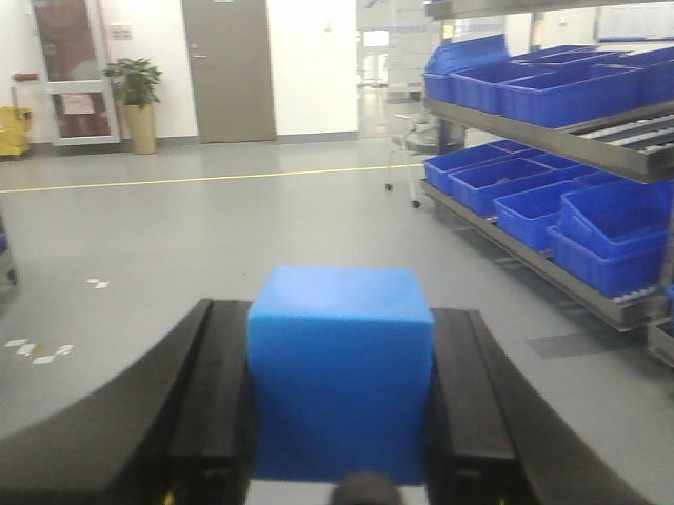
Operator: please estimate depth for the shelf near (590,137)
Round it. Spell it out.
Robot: One hundred ninety-two centimetres
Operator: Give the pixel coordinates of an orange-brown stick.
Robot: No orange-brown stick visible
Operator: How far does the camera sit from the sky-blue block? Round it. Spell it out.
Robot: Nine centimetres
